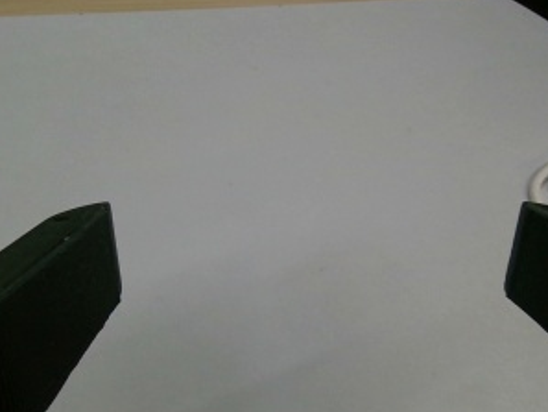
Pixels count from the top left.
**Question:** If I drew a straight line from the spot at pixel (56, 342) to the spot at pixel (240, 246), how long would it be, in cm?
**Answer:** 15.6

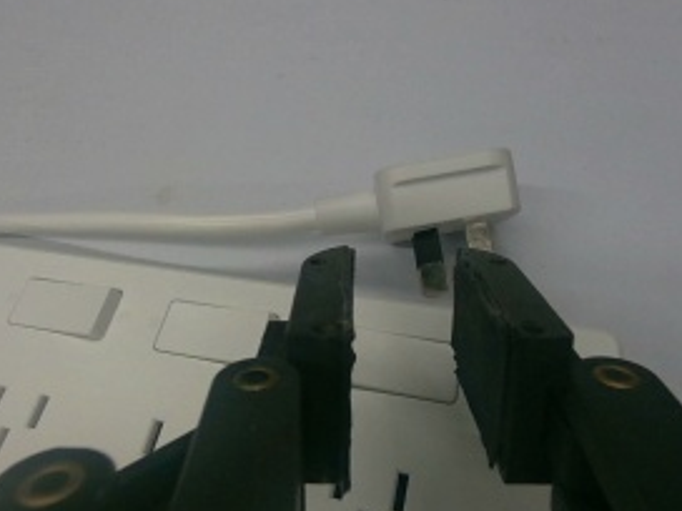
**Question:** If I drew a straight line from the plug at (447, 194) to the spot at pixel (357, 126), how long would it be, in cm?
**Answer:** 6.8

